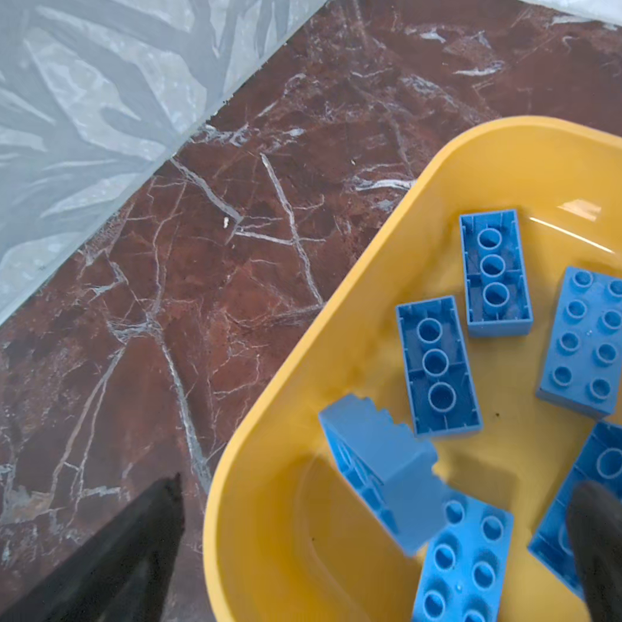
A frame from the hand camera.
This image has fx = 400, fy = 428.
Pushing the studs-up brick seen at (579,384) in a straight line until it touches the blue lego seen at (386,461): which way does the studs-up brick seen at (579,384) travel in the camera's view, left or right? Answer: left
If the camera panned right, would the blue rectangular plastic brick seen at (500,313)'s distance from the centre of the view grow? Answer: no
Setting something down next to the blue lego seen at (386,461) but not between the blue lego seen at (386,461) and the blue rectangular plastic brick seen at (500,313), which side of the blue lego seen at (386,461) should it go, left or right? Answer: left
